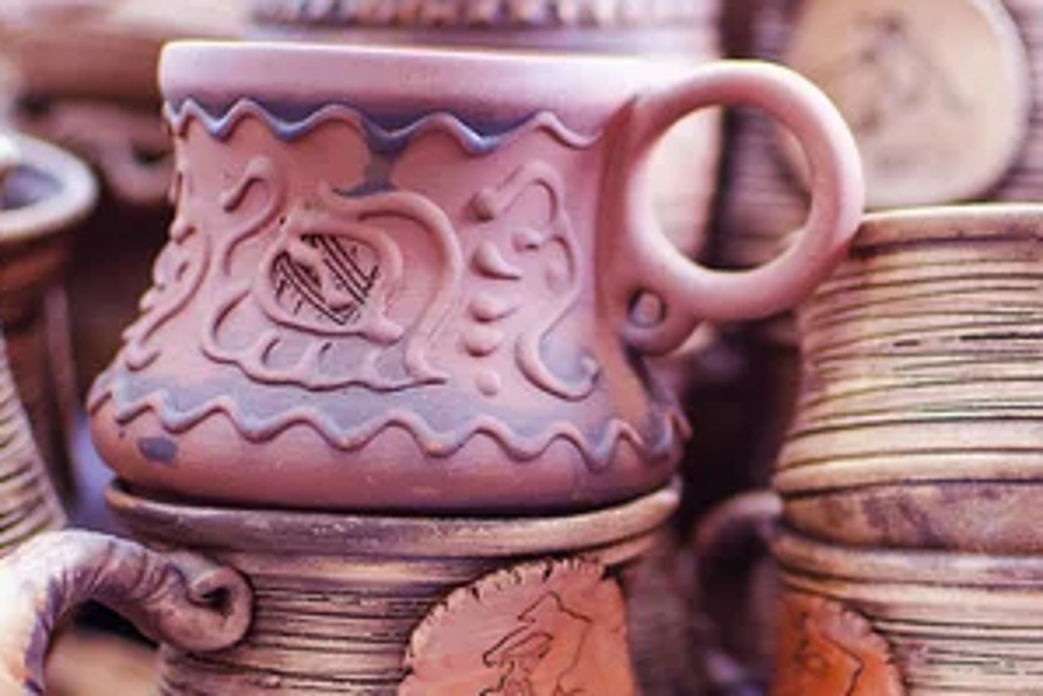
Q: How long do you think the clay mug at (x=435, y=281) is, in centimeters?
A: 13.5 cm
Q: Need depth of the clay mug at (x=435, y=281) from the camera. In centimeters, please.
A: 67.9 cm
